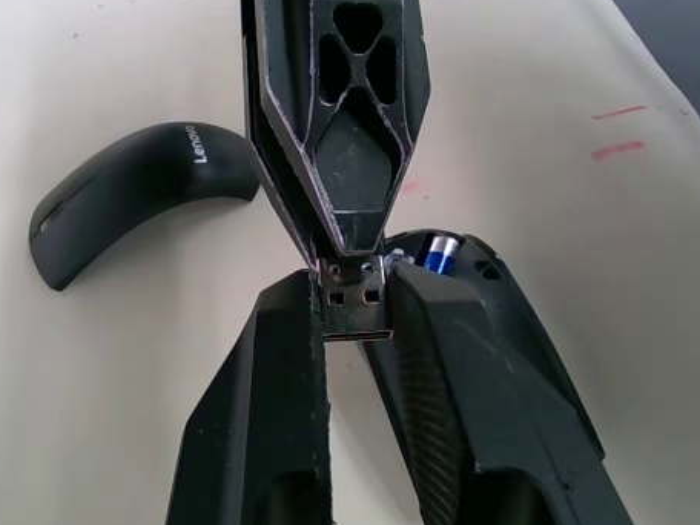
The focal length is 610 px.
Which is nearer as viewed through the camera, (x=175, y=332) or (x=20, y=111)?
(x=175, y=332)

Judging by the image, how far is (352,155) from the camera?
0.321 feet

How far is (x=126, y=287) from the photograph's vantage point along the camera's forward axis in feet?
0.837

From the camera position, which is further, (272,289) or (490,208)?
(490,208)

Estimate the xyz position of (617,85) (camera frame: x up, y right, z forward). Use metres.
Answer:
(0.077, 0.116, 0.268)

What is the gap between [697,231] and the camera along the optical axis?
22.7 centimetres

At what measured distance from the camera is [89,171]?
0.262 meters

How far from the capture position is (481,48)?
29.4 centimetres

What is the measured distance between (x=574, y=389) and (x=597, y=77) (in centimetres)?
14.9

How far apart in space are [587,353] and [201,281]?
0.486 ft

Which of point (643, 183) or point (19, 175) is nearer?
point (643, 183)

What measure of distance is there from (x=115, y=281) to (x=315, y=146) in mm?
192

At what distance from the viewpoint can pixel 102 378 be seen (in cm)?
23.3

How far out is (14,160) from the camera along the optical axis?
12.16 inches

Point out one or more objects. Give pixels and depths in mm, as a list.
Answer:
- receiver [355, 303]: 103 mm

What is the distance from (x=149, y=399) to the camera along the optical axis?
22.5cm

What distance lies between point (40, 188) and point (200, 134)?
3.83 inches

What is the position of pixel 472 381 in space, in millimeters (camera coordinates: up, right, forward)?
(-13, 13, 70)
